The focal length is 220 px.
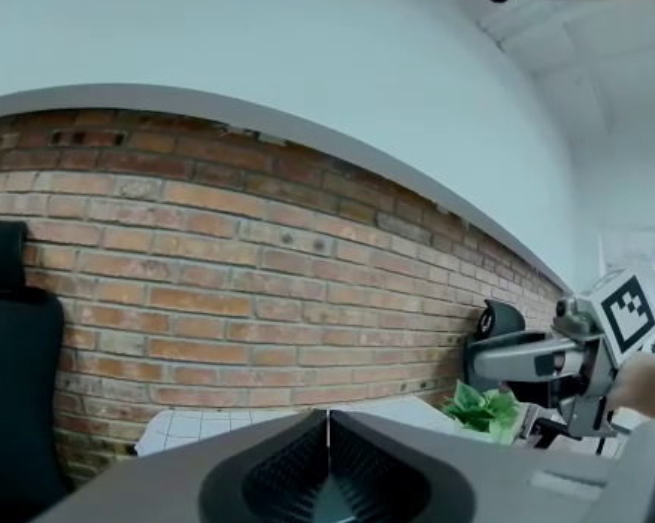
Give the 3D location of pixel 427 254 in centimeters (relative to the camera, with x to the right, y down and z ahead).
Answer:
(34.0, -3.2, 74.0)

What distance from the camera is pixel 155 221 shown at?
428 millimetres

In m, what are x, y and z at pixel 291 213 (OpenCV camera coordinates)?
(-0.087, -0.118, 0.554)

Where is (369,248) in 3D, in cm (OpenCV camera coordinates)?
(11.9, -4.0, 64.2)

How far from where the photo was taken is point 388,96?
1.730ft

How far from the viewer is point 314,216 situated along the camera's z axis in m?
0.58

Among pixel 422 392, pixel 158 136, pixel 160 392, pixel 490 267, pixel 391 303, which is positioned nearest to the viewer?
pixel 160 392

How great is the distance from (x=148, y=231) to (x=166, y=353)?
275 millimetres

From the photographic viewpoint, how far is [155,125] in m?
0.43

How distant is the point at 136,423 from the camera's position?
0.36 metres

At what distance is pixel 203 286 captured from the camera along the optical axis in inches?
18.19

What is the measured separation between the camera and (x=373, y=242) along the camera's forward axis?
2.129 ft

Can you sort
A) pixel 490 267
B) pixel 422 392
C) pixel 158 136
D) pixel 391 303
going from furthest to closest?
pixel 490 267
pixel 422 392
pixel 391 303
pixel 158 136

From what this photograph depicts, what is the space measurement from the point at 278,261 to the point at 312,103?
35.7 cm

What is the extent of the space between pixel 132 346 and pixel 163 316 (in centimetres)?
10.5

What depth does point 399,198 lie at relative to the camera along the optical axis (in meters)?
0.69

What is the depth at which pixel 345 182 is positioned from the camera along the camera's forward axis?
618mm

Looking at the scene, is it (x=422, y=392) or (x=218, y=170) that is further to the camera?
(x=422, y=392)

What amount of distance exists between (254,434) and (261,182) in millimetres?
539

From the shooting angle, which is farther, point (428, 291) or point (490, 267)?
point (490, 267)

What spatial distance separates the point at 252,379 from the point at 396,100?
2.646 ft

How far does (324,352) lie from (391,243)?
37.8 cm

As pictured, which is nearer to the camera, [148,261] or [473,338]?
[148,261]
